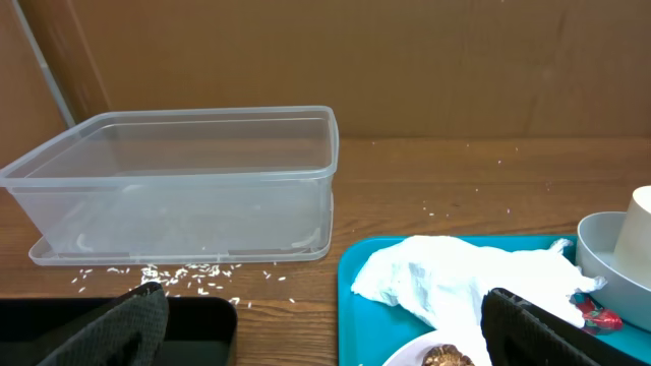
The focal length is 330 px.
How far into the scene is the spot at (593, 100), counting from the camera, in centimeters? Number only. 55.6
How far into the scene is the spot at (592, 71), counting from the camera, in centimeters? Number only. 53.4
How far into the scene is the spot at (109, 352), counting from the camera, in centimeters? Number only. 7.1
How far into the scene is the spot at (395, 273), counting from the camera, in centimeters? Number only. 28.6
